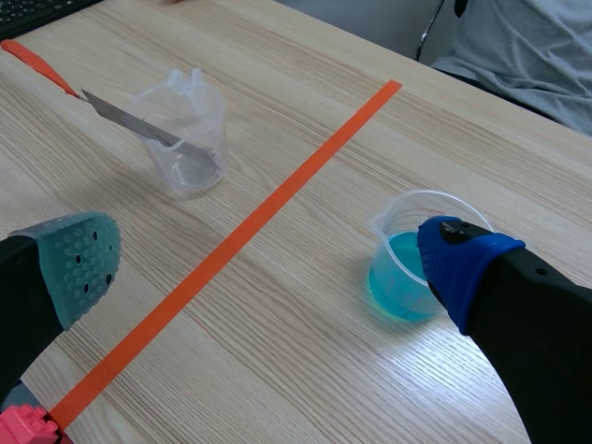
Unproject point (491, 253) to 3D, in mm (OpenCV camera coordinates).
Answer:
(45, 7, 82)

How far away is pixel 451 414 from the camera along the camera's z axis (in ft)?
0.956

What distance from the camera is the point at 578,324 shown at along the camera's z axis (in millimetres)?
61

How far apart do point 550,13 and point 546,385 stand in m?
0.776

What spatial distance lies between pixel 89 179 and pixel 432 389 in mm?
410

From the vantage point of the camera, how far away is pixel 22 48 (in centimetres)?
26.4

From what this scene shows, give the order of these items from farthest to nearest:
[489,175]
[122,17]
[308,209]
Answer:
[122,17] > [489,175] > [308,209]

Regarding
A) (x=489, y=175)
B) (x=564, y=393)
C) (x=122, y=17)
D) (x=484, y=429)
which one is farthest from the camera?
(x=122, y=17)

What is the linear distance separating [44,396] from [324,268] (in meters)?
0.258

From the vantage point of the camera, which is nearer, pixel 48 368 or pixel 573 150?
pixel 48 368

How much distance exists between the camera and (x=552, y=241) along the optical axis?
0.378 metres

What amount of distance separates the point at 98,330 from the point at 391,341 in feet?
0.849

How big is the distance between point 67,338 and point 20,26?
0.512m

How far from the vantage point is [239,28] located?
579 mm

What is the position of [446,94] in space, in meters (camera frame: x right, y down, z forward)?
(0.209, -0.177, 0.501)

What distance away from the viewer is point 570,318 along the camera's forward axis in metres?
0.063

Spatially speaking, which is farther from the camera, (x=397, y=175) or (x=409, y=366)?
(x=397, y=175)

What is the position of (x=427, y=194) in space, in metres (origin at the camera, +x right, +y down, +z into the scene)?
(0.110, -0.023, 0.302)

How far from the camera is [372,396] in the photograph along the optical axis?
29.8 centimetres

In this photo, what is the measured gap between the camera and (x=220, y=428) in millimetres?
286

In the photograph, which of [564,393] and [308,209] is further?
[308,209]

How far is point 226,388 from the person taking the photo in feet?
0.988

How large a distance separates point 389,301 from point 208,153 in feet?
0.716
